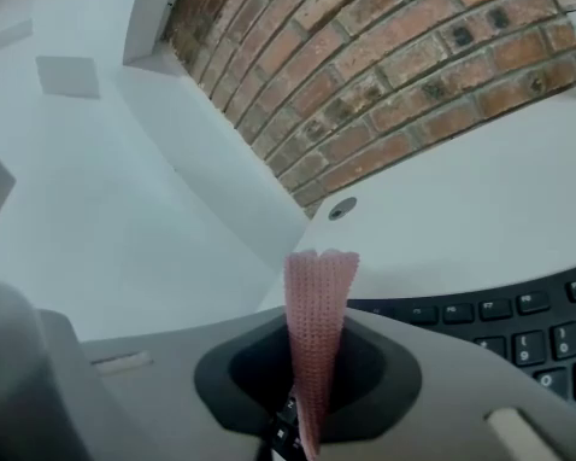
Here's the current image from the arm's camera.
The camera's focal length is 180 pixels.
Which is at less depth: point [391, 95] or point [239, 239]?
A. point [391, 95]
B. point [239, 239]
Answer:
A
Find the distance between point [213, 89] and the camera.
A. 0.401 m
B. 0.225 m
C. 1.270 m
D. 0.713 m
Answer:
A
Point [448, 325] nearer to the lens than point [353, 136]?
A. Yes
B. No
Answer:
A
what depth is point [234, 180] at
A. 0.451 m
B. 0.898 m
C. 0.226 m
D. 0.114 m
Answer:
A
Tell me the distance between point [239, 239] and point [277, 214].
A. 0.066 m
B. 0.130 m
Answer:
B
Determine whether point [277, 214] is positioned at a distance of less than 1.1 m from the camera.
A. Yes
B. No
Answer:
A
